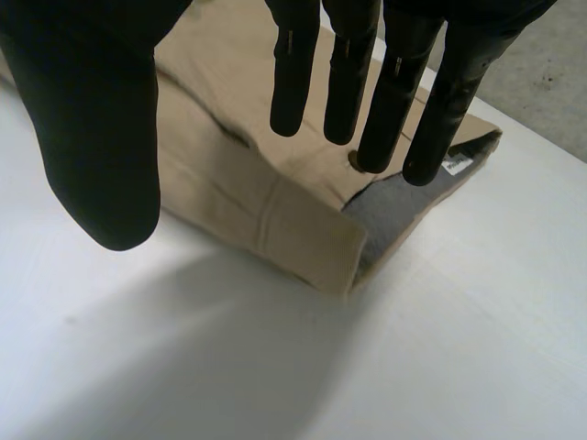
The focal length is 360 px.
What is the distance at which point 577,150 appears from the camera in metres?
0.60

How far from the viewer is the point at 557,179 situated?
1.694 feet

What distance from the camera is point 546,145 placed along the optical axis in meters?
0.58

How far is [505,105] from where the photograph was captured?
0.64m

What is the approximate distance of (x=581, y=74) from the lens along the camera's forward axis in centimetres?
56.3

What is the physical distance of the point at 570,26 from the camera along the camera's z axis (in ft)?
1.81
